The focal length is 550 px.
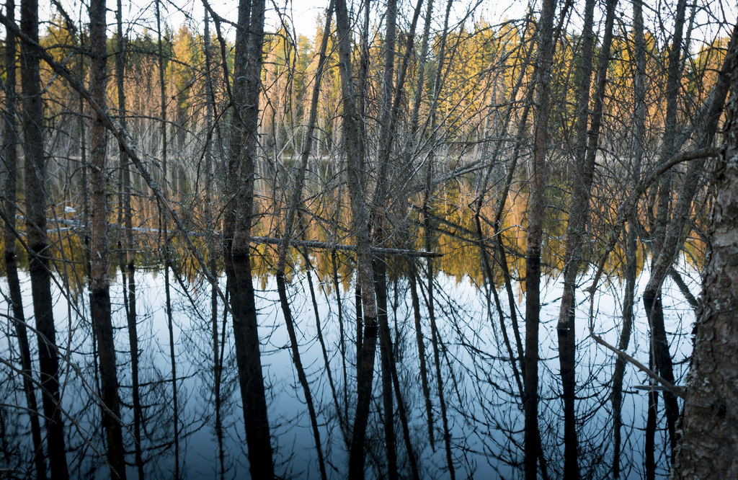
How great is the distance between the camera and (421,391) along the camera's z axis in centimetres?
505

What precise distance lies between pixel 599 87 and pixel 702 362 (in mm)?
3755

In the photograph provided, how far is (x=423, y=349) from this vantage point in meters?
6.06

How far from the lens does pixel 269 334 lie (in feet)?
21.5

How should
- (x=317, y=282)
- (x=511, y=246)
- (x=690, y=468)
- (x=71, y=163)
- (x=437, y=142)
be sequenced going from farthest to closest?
1. (x=71, y=163)
2. (x=511, y=246)
3. (x=317, y=282)
4. (x=437, y=142)
5. (x=690, y=468)

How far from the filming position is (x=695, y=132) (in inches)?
138

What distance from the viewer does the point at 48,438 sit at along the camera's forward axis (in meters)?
4.00

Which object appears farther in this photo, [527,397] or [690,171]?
[527,397]

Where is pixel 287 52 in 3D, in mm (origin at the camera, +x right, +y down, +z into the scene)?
(-587, -1354, 4012)

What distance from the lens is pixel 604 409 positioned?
4.59m

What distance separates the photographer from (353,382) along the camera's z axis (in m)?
5.24

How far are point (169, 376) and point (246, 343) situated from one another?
102cm

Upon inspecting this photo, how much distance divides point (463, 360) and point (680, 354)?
219cm

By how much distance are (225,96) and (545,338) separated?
6.05 meters

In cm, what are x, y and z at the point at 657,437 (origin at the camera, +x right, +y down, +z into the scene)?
(213, 146, 409)

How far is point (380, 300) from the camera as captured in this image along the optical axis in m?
7.86

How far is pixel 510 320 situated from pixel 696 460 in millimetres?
4936

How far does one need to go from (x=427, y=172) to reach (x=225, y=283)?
3695 millimetres

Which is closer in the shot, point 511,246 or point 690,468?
point 690,468

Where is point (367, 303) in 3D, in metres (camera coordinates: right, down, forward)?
(-0.02, 0.69, 5.98)

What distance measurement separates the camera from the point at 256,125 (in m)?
7.39

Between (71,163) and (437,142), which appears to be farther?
(71,163)

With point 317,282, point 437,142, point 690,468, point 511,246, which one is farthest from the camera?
point 511,246
